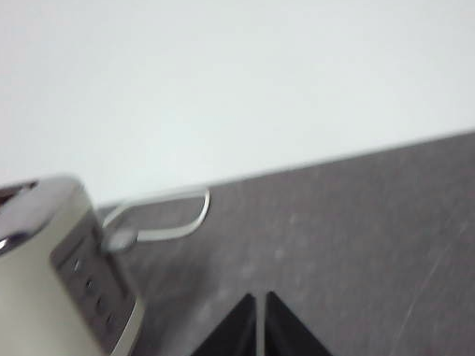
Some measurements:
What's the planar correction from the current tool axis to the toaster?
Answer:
left 15.6 cm / down 12.0 cm
